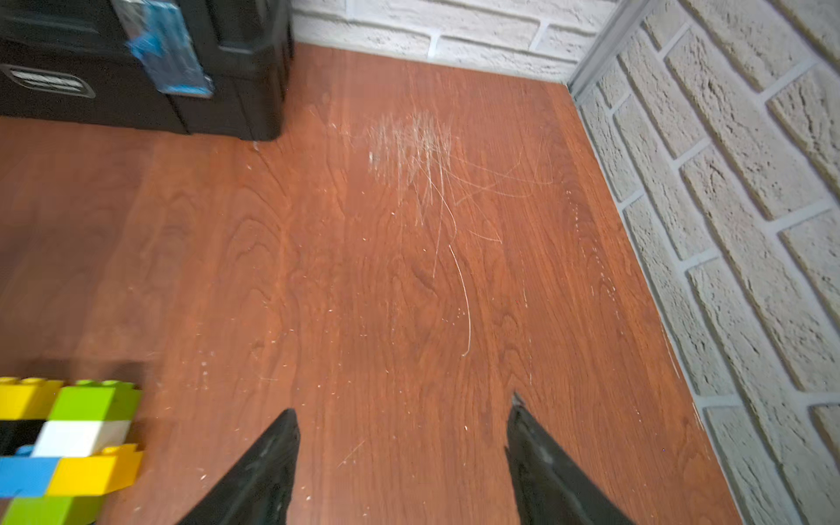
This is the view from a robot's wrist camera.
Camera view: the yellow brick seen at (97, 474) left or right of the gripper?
left
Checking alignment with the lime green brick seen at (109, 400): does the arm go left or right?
left
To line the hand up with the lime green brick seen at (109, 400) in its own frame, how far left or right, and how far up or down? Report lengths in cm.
left 20.4 cm, down 7.9 cm
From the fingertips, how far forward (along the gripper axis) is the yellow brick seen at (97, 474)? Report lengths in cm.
4.3 cm
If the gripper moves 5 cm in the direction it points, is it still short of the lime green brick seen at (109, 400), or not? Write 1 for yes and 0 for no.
1
